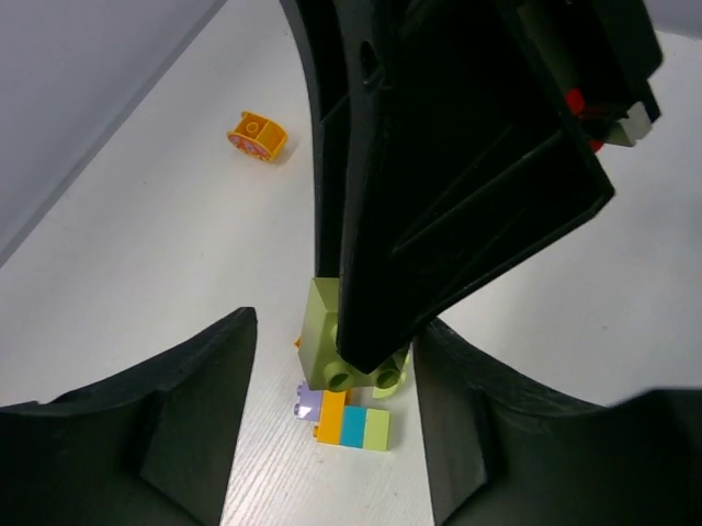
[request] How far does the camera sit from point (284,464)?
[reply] Approx. 372 mm.
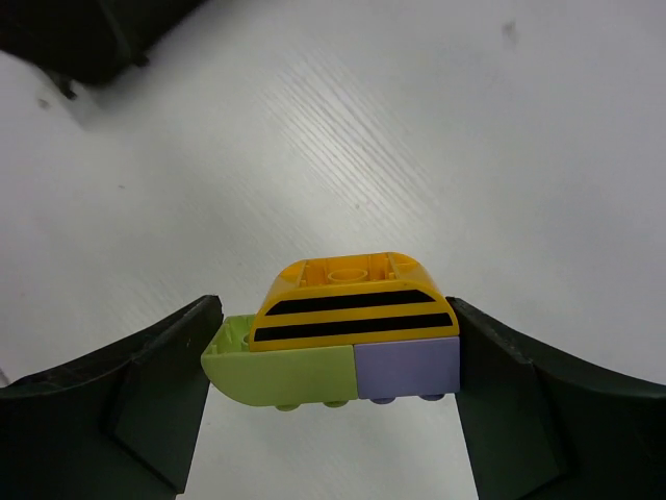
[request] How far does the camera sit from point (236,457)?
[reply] Approx. 265 mm.
